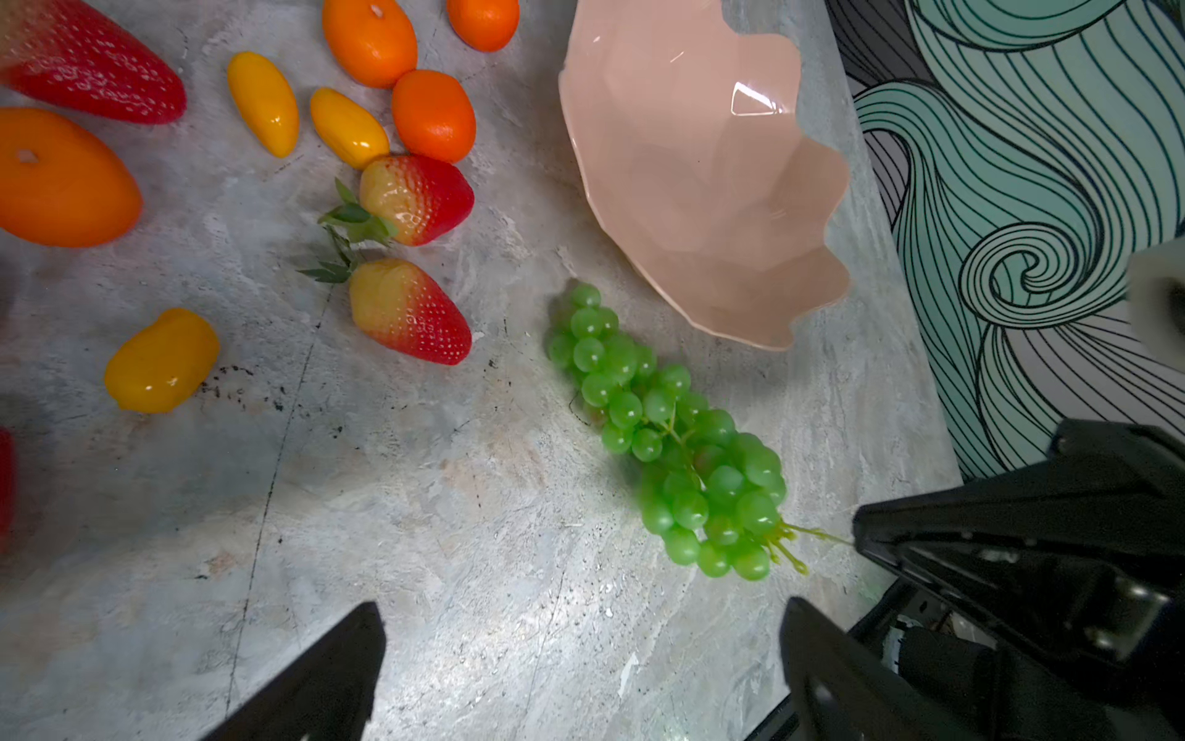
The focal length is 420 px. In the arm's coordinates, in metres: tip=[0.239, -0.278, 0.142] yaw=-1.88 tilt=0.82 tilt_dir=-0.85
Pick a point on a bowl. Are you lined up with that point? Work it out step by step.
Bowl: pixel (713, 191)
Where the gripper would land if it went straight down: (453, 537)
Gap right in the picture ≈ 0.195 m
Gap up in the picture ≈ 0.244 m
Picture right, in the arm's axes = (cos(yaw), sin(yaw)) = (cos(-1.88), sin(-1.88)) = (-0.304, -0.953)
Picture up, in the arm's axes = (-sin(yaw), cos(yaw)) = (0.953, -0.304)
Move = gap right × picture right + gap up × picture up = 0.195 × (-0.304, -0.953) + 0.244 × (0.953, -0.304) = (0.173, -0.260) m
Target = tip + move = (0.239, -0.278) + (0.173, -0.260) = (0.412, -0.538) m
Length of the move = √(0.173² + (-0.260)²) = 0.312 m
Lined up (within 0.02 m)? 0.312 ≥ 0.02, so no
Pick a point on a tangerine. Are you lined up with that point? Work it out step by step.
Tangerine: pixel (429, 101)
Where the gripper would land if it went straight down: (453, 537)
Gap right in the picture ≈ -0.031 m
Gap up in the picture ≈ 0.202 m
Picture right, in the arm's axes = (cos(yaw), sin(yaw)) = (cos(-1.88), sin(-1.88)) = (-0.304, -0.953)
Picture up, in the arm's axes = (-sin(yaw), cos(yaw)) = (0.953, -0.304)
Move = gap right × picture right + gap up × picture up = -0.031 × (-0.304, -0.953) + 0.202 × (0.953, -0.304) = (0.202, -0.032) m
Target = tip + move = (0.239, -0.278) + (0.202, -0.032) = (0.441, -0.310) m
Length of the move = √(0.202² + (-0.032)²) = 0.205 m
Lined up (within 0.02 m)? 0.205 ≥ 0.02, so no
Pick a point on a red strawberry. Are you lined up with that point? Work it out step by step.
Red strawberry: pixel (117, 70)
Where the gripper would land if it went straight down: (453, 537)
Gap right in the picture ≈ -0.140 m
Gap up in the picture ≈ 0.170 m
Picture right, in the arm's axes = (cos(yaw), sin(yaw)) = (cos(-1.88), sin(-1.88)) = (-0.304, -0.953)
Picture up, in the arm's axes = (-sin(yaw), cos(yaw)) = (0.953, -0.304)
Move = gap right × picture right + gap up × picture up = -0.140 × (-0.304, -0.953) + 0.170 × (0.953, -0.304) = (0.205, 0.082) m
Target = tip + move = (0.239, -0.278) + (0.205, 0.082) = (0.444, -0.196) m
Length of the move = √(0.205² + 0.082²) = 0.221 m
Lined up (within 0.02 m)? 0.221 ≥ 0.02, so no
